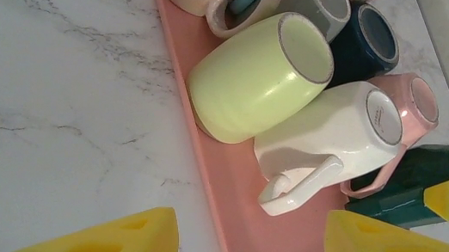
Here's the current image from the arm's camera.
Query: Holding the camera still, in which sideways direction must the pink mug at column 411, row 95 be moved to be centred in the image?
Result: Left.
Query: Relative to the green mug at column 266, row 71, where is the white mug at column 345, row 135 along the camera's left/right, up/down and forward/back axes? (Unit: inches)
Result: Right: 2.2 inches / down: 1.7 inches / forward: 0.4 inches.
Query: width of the green mug at column 266, row 71 more than 1 inch?
Result: Yes.
Query: which way does the pink mug at column 411, row 95 move in the image to get to the white mug at column 345, row 135, up or down?
Result: Down.
